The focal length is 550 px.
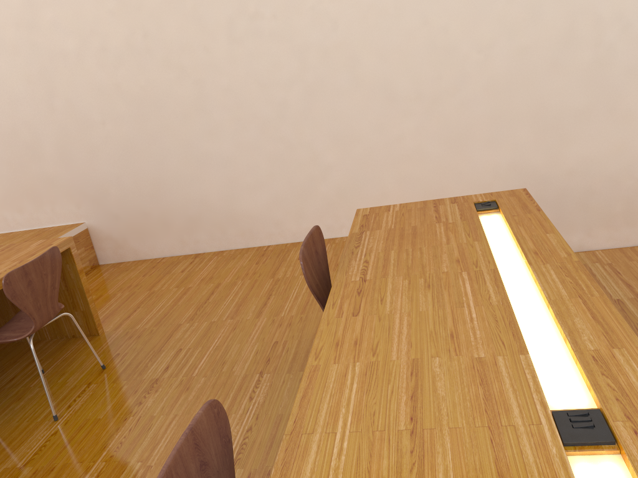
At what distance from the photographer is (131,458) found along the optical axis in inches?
82.8

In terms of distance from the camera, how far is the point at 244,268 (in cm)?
388

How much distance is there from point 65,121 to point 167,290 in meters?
1.61

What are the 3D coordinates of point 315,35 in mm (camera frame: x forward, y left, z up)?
(3704, 23, 1368)

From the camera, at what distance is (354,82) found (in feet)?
12.4

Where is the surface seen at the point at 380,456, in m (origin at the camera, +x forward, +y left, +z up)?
(1.02, -0.11, -0.40)

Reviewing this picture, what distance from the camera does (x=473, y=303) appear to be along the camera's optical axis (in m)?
1.51

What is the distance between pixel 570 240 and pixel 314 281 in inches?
104

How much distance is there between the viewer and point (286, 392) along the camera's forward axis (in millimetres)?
2341

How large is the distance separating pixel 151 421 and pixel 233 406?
35cm

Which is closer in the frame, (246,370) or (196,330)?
(246,370)

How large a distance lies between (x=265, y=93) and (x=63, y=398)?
234 centimetres

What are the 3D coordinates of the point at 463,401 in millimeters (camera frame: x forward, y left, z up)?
(1124, -293, -330)

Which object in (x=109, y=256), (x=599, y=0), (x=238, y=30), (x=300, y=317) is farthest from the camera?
(x=109, y=256)

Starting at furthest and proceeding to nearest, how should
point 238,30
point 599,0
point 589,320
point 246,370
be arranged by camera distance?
point 238,30 > point 599,0 > point 246,370 > point 589,320

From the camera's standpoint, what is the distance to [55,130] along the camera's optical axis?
4240 millimetres

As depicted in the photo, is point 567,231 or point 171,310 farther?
point 567,231

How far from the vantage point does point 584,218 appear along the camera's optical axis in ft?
12.6

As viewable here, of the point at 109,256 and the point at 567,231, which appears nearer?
the point at 567,231

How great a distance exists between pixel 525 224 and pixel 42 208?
390 cm

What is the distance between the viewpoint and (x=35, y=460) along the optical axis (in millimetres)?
2199

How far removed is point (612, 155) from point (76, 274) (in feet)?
11.3

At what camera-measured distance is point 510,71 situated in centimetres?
359
